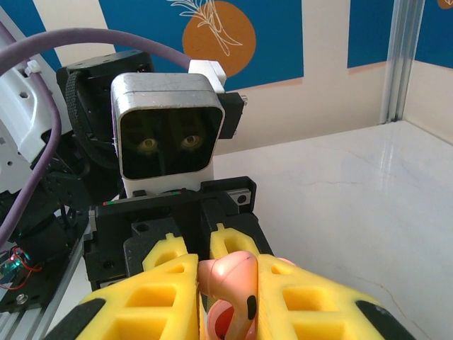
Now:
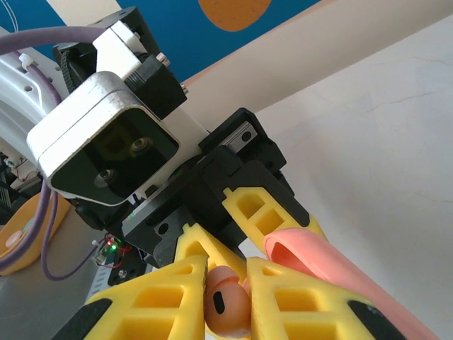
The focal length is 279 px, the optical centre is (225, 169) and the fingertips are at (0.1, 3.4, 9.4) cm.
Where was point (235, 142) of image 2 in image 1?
[233, 197]
